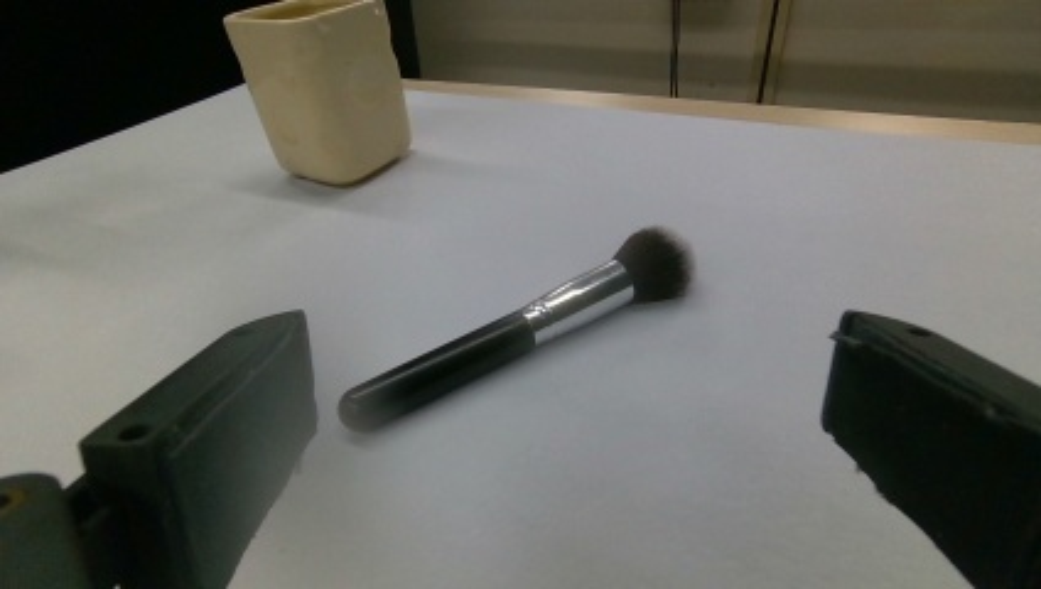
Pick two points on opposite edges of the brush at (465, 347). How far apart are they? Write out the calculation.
Real size ≈ 15.5 cm
Endpoints: (339, 403), (686, 251)
Size in the image = sqrt((686 - 339)^2 + (403 - 251)^2) = 379 px
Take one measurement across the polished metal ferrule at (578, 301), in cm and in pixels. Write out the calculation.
Real size ≈ 2.0 cm
Endpoints: (568, 282), (589, 323)
Size in the image = sqrt((589 - 568)^2 + (323 - 282)^2) = 46 px
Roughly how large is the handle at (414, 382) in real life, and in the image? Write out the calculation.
Real size ≈ 7.9 cm
Endpoints: (342, 419), (528, 326)
Size in the image = sqrt((528 - 342)^2 + (419 - 326)^2) = 208 px
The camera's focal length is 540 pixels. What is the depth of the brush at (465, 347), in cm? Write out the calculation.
Depth = focal length * real size / size in the image = 540 * 15.5 / 379 = 22.1 cm
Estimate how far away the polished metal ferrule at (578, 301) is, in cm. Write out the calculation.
Depth = focal length * real size / size in the image = 540 * 2.0 / 46 = 23.5 cm
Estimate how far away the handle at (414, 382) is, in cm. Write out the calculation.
Depth = focal length * real size / size in the image = 540 * 7.9 / 208 = 20.5 cm
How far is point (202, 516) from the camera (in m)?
0.062
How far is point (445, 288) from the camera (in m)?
0.266
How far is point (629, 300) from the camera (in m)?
0.235
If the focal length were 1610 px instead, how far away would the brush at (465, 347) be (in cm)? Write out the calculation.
Depth = focal length * real size / size in the image = 1610 * 15.5 / 379 = 65.8 cm
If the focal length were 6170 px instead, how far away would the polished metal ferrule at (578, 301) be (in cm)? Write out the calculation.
Depth = focal length * real size / size in the image = 6170 * 2.0 / 46 = 268.3 cm
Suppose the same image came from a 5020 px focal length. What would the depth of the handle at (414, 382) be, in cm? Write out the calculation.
Depth = focal length * real size / size in the image = 5020 * 7.9 / 208 = 190.7 cm
